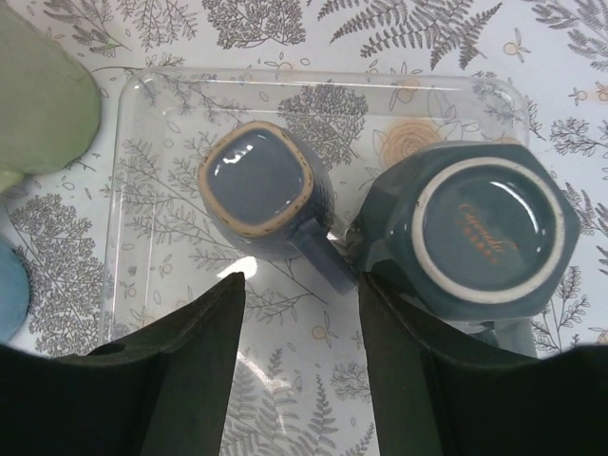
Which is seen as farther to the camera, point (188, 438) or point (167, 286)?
point (167, 286)

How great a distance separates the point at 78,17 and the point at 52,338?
22.0 centimetres

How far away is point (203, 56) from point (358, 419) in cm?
25.3

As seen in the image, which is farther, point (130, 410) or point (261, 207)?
point (261, 207)

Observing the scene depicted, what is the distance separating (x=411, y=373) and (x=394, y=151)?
0.181 meters

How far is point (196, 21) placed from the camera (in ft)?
0.821

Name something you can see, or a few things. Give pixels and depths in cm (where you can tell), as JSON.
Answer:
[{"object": "dark teal hexagonal mug", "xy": [480, 229], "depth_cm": 11.8}, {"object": "clear tray", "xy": [143, 238]}]

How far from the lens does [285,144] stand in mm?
149

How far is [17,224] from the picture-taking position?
0.819 ft

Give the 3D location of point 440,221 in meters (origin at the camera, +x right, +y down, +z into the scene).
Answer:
(0.043, -0.003, 0.119)

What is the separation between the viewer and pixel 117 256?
24.3cm

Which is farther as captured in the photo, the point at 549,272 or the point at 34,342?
the point at 34,342

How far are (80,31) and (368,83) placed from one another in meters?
0.202

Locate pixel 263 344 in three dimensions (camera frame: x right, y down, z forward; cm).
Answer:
(-2.5, 7.0, 23.2)

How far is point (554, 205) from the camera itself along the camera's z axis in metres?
0.116

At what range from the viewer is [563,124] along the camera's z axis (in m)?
0.228

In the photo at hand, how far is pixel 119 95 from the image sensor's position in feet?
0.822

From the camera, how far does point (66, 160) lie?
238 mm
